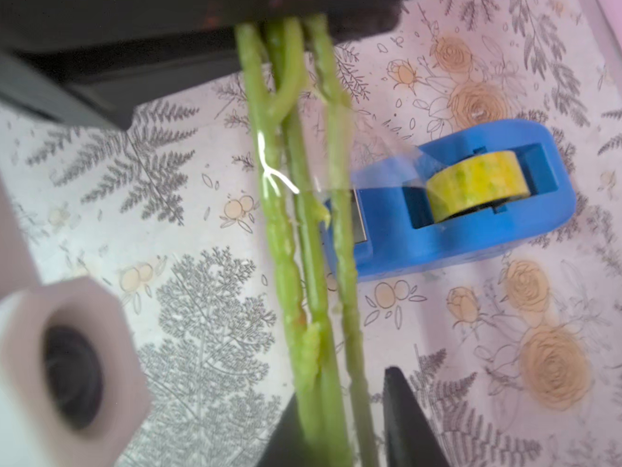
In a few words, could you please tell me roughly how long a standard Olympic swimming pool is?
50 metres
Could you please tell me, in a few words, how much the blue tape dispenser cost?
Can't tell from the photo
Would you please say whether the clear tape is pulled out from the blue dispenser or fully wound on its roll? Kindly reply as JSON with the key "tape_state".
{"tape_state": "pulled out"}
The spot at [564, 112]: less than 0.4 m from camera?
yes
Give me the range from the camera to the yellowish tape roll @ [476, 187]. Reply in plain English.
Judging by eye, the yellowish tape roll @ [476, 187] is 0.123 m from the camera.
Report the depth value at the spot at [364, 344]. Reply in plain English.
From where the picture was taken, the spot at [364, 344] is about 0.168 m away.
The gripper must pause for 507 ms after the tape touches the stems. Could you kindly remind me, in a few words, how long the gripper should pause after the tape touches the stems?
507 ms
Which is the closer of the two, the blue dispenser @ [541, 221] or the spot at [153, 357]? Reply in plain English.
Looking at the blue dispenser @ [541, 221] and the spot at [153, 357], the camera sits closer to the blue dispenser @ [541, 221].
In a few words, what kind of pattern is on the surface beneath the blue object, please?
Flowers and fern-like leaves
